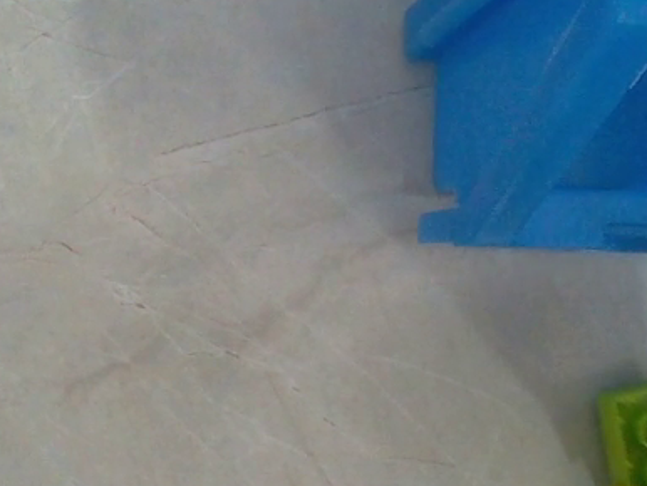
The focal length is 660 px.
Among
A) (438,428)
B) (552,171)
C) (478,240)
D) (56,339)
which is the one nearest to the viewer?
(552,171)

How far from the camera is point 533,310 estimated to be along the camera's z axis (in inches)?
8.97

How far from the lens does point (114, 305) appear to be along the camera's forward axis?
7.81 inches

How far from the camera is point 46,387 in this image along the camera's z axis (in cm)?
19.4

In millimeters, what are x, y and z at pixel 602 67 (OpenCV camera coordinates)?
(48, -30, 117)

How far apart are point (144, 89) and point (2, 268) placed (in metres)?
0.068

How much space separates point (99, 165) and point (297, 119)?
0.204 ft

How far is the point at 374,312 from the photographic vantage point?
216mm

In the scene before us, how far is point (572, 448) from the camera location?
0.757 ft

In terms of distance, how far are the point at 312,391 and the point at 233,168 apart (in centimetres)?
7.5

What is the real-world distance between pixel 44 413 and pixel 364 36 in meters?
0.154

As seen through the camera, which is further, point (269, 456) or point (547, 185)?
point (269, 456)

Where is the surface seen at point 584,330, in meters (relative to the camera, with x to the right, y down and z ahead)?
(0.092, 0.031, 0.232)

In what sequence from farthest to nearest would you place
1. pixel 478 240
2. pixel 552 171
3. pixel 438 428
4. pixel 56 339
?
pixel 438 428, pixel 56 339, pixel 478 240, pixel 552 171

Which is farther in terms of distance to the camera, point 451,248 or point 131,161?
point 451,248

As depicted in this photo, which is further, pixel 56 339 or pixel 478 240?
pixel 56 339

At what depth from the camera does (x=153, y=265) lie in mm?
201

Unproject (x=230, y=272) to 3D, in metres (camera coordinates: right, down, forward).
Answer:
(-0.029, 0.009, 0.206)

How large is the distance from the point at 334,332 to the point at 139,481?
7.8 centimetres

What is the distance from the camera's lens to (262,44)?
0.685 feet

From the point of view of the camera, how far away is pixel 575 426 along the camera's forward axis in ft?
0.758

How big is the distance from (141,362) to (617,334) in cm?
16.5

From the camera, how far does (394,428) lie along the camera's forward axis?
217 mm
